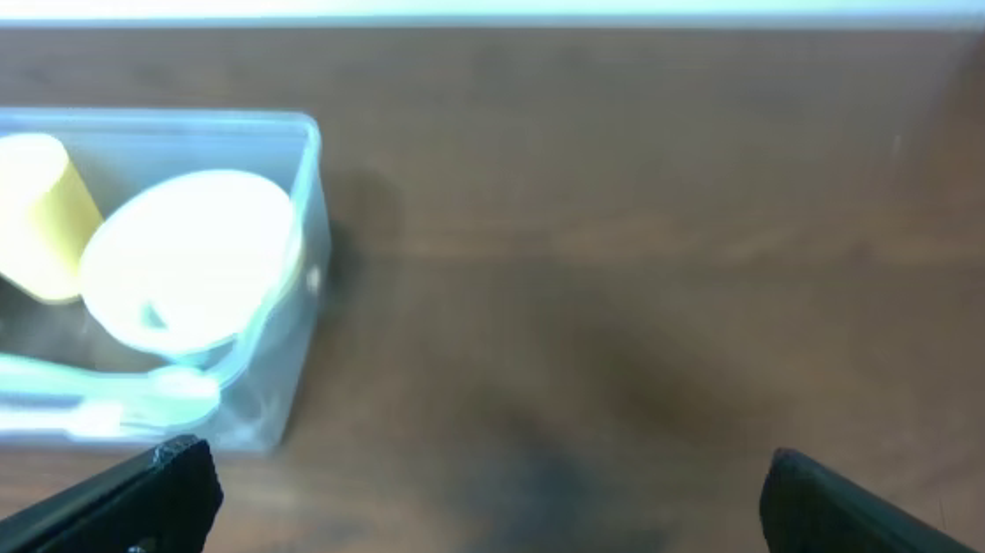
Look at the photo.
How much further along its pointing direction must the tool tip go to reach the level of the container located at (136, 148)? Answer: The fingertips would draw level with the container located at (136, 148) after a forward move of 282 millimeters.
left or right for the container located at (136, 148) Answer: From the hand's current position, the container located at (136, 148) is to the left.
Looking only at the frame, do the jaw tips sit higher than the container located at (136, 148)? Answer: No.
